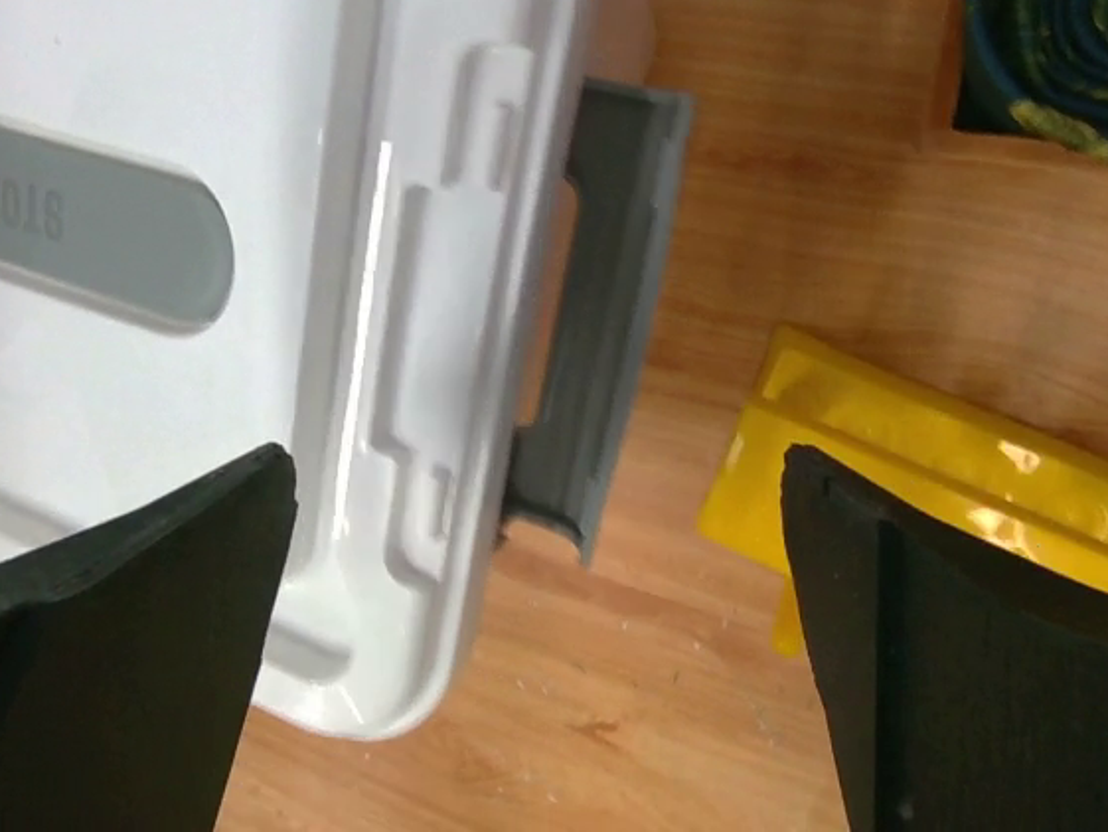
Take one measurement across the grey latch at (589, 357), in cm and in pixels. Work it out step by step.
True size ≈ 10.0 cm
Edge pixels: (557, 530), (640, 89)
Apparent size = √((640 − 557)² + (530 − 89)²) = 449 px
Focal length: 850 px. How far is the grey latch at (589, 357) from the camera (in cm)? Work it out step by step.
Distance from the camera = focal length × true size ÷ apparent size = 850 × 10.0 ÷ 449 = 18.9 cm
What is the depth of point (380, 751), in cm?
40.0
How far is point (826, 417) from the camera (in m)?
0.281
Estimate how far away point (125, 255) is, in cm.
18.0
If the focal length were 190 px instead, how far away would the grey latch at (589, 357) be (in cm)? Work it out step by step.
Distance from the camera = focal length × true size ÷ apparent size = 190 × 10.0 ÷ 449 = 4.2 cm
